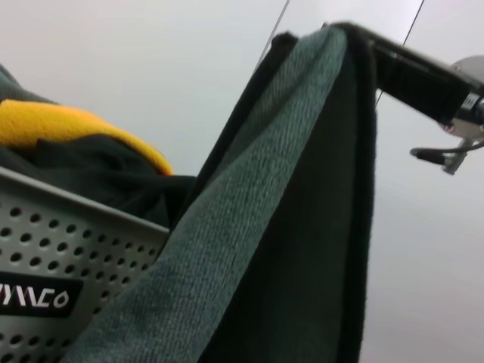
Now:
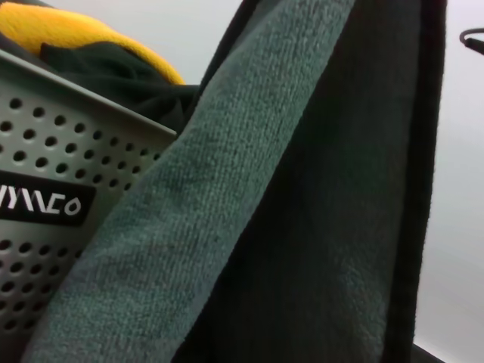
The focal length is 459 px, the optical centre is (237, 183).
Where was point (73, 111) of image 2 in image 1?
[66, 214]
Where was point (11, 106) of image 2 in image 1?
[11, 214]
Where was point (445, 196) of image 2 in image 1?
[423, 264]
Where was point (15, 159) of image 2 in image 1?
[12, 260]
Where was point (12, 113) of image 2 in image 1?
[12, 221]
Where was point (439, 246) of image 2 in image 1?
[420, 314]
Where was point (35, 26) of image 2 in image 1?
[32, 121]
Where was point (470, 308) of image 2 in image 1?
out of view
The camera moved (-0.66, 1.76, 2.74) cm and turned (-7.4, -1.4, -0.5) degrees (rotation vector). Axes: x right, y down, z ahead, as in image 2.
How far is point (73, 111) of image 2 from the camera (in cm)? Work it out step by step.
Same point in image 1: (66, 214)
Lens distortion: small
Without the rotation = (66, 214) rotated by (7.4, 1.4, 0.5) degrees = (79, 153)
Parallax in y = 153 − 111 = 42 px
Pixels from centre = 153 − 183 = -30 px
Depth = (focal length × move down − pixels from centre × move ahead) / parallax = (459 × 1.76 − (-30) × 2.74) / 42 = (807.84 − (-82.2)) / 42 = 890.04 / 42 = 21.2 cm
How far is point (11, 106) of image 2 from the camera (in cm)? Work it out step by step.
Same point in image 1: (11, 214)
Lens distortion: small
Without the rotation = (11, 214) rotated by (7.4, 1.4, 0.5) degrees = (25, 153)
Parallax in y = 153 − 106 = 47 px
Pixels from centre = 153 − 183 = -30 px
Depth = (focal length × move down − pixels from centre × move ahead) / parallax = (459 × 1.76 − (-30) × 2.74) / 47 = (807.84 − (-82.2)) / 47 = 890.04 / 47 = 18.9 cm
